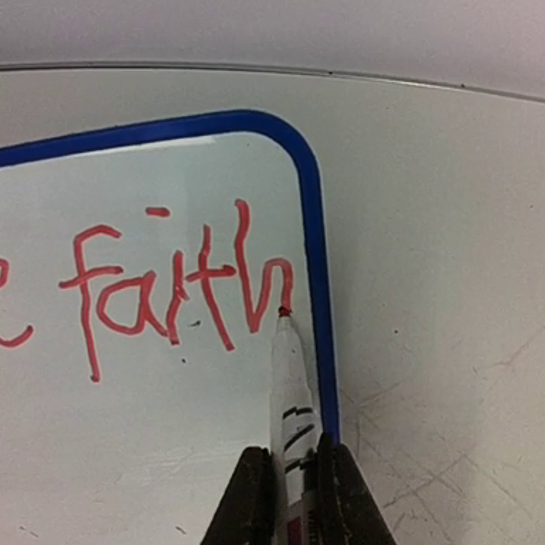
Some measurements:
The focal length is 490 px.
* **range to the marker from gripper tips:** 11 mm
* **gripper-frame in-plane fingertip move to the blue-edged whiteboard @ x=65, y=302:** left 74 mm, then up 1 mm
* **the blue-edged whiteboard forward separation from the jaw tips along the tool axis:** 56 mm
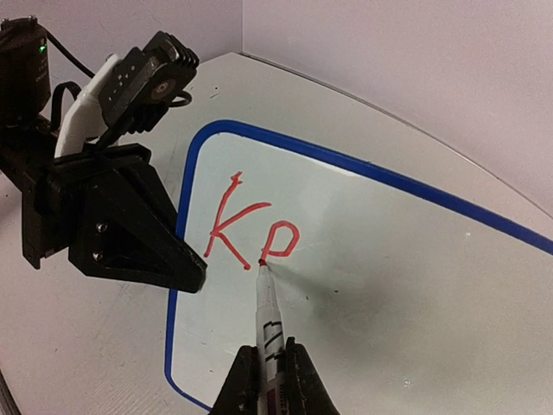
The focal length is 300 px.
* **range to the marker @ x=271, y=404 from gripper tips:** 26 mm
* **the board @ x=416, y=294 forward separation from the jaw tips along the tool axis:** 30 mm
